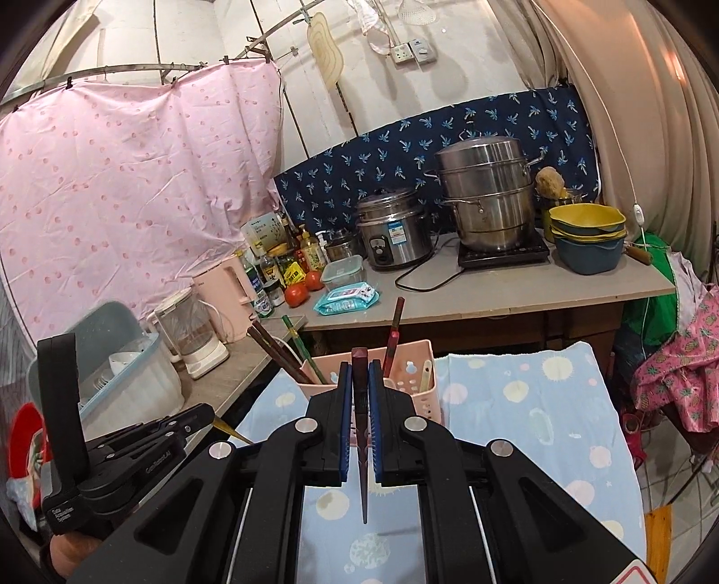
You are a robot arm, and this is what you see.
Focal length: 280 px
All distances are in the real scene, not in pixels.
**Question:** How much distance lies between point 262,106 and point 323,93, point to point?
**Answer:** 30.3 cm

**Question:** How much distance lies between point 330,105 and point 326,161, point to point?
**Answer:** 30.9 cm

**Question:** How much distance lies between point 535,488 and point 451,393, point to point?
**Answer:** 43.2 cm

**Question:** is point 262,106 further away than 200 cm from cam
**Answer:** no

